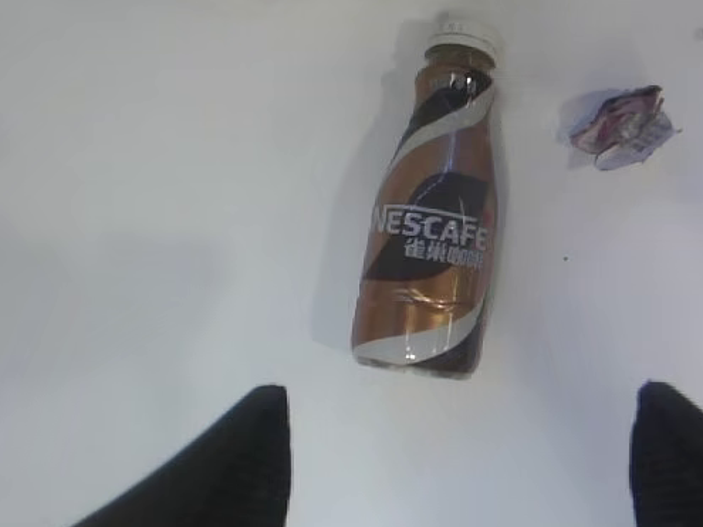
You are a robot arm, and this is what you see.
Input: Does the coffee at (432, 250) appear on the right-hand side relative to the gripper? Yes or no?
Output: no
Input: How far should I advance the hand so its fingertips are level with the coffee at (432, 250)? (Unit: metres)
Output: 0.170m
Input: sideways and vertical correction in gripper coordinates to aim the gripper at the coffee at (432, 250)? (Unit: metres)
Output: left: 0.011m, down: 0.032m
